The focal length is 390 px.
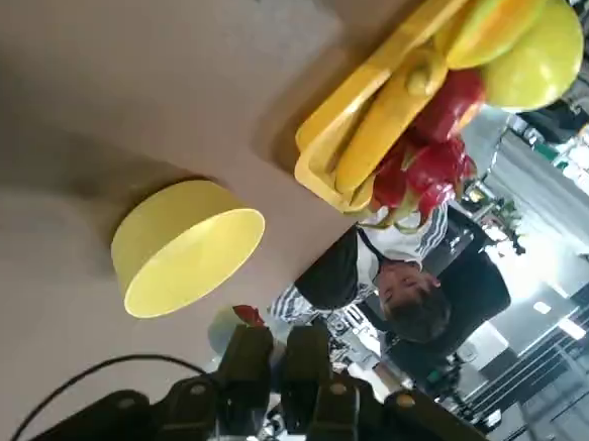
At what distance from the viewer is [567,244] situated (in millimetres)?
5462

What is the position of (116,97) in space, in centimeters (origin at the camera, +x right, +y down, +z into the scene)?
(-8.9, -6.2, 19.8)

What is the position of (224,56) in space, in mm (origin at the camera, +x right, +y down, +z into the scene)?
(-40, -94, 224)

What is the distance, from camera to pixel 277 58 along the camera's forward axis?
25.4cm

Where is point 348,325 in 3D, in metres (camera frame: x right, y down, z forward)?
(0.307, 0.601, 2.225)

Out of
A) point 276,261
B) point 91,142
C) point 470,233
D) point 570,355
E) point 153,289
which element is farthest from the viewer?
point 570,355

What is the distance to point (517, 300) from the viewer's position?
18.702 feet

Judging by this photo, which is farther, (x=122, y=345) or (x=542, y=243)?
(x=542, y=243)

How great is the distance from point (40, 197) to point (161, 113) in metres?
0.079

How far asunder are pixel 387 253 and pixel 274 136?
906 millimetres

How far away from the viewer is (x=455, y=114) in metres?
0.360

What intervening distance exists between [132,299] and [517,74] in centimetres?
39.5

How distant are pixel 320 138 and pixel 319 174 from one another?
10.7cm

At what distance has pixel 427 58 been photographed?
278mm

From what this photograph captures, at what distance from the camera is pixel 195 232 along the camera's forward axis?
331 mm

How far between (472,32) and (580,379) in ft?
22.160

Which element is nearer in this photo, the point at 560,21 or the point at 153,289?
the point at 153,289

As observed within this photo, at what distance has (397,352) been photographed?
6.817 ft

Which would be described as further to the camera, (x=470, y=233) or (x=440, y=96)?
(x=470, y=233)

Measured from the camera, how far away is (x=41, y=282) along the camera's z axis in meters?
0.265

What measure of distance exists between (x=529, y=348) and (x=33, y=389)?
669.0 centimetres

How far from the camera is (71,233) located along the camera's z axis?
0.819 feet

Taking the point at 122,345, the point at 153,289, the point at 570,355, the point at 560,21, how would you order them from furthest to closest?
1. the point at 570,355
2. the point at 122,345
3. the point at 560,21
4. the point at 153,289
